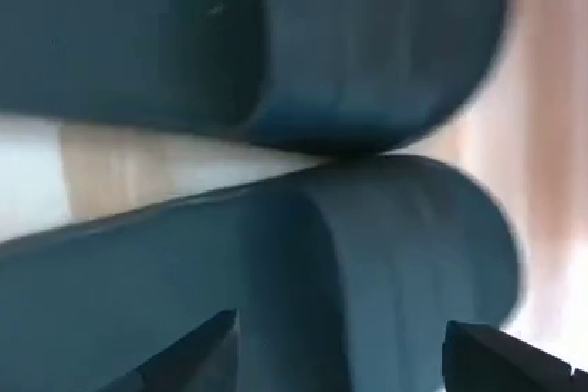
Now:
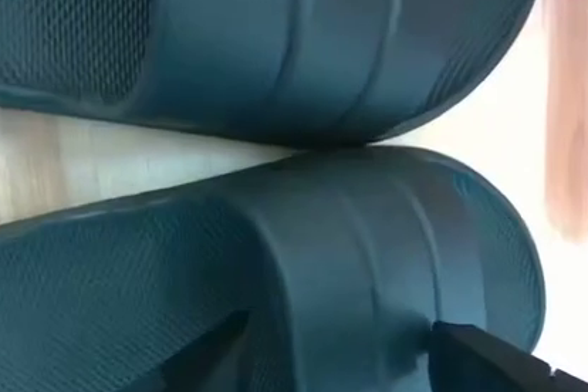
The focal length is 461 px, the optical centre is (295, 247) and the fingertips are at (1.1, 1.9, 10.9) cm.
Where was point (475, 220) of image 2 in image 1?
[466, 212]
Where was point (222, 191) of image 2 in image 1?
[292, 185]
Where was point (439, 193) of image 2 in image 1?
[439, 190]
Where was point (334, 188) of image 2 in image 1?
[363, 180]
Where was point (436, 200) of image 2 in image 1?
[437, 196]
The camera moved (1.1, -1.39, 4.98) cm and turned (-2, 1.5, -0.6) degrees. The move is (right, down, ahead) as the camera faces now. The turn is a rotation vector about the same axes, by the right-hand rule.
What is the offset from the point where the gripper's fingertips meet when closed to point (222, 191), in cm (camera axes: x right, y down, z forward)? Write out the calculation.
In image 1: (292, 185)
Lens distortion: small
Without the rotation = (292, 185) rotated by (2, -1.5, 0.6) degrees = (281, 168)
Disparity in x = 281 − 222 = 59 px
Pixels from centre = 281 − 295 = -14 px
Depth = (focal length × move right − pixels from centre × move ahead) ÷ disparity = (461 × 1.1 − (-14) × 4.98) ÷ 59 = (507.1 − (-69.72)) ÷ 59 = 576.82 ÷ 59 = 9.8 cm
Right of the camera = (x − centre x) × depth ÷ focal length = (222 − 295) × 9.8 ÷ 461 = -1.6 cm
Down from the camera = (y − centre y) × depth ÷ focal length = (191 − 247) × 9.8 ÷ 461 = -1.2 cm
From the fingertips = (right, down, depth) − fingertips = (-1.6, -1.2, 9.8) − (1.1, 1.9, 10.9) = (-2.7, -3.1, -1.1) cm
Would closing now pinch that exact spot? no
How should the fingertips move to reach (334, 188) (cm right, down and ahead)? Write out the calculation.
In image 1: (363, 180)
Lens distortion: small
Without the rotation = (363, 180) rotated by (2, -1.5, 0.6) degrees = (352, 164)
Disparity in y = 164 − 188 = -24 px
Pixels from centre = 164 − 247 = -83 px
Depth = (focal length × move down − pixels from centre × move ahead) ÷ disparity = (461 × (-1.39) − (-83) × 4.98) ÷ (-24) = (-640.79 − (-413.34)) ÷ (-24) = -227.45 ÷ (-24) = 9.5 cm
Right of the camera = (x − centre x) × depth ÷ focal length = (334 − 295) × 9.5 ÷ 461 = 0.8 cm
Down from the camera = (y − centre y) × depth ÷ focal length = (188 − 247) × 9.5 ÷ 461 = -1.2 cm
From the fingertips = (right, down, depth) − fingertips = (0.8, -1.2, 9.5) − (1.1, 1.9, 10.9) = (-0.3, -3.1, -1.4) cm
Would closing now pinch that exact spot? no
